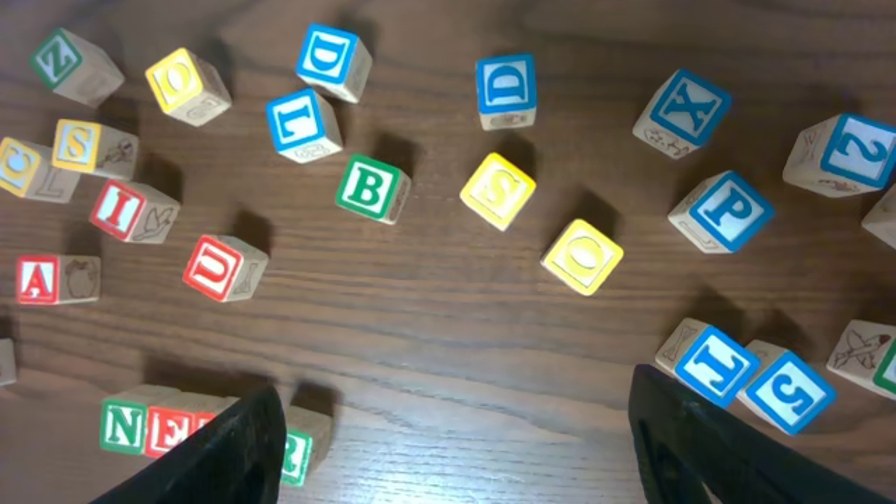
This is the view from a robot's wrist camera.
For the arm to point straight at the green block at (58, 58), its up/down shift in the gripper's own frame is 6.4 centimeters up.
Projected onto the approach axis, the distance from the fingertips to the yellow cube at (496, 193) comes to 15.6 centimeters.
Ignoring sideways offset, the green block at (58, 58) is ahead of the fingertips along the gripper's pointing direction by 22.8 centimeters.
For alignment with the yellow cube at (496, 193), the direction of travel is right.
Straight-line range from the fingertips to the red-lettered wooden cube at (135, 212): 25.7 centimeters.
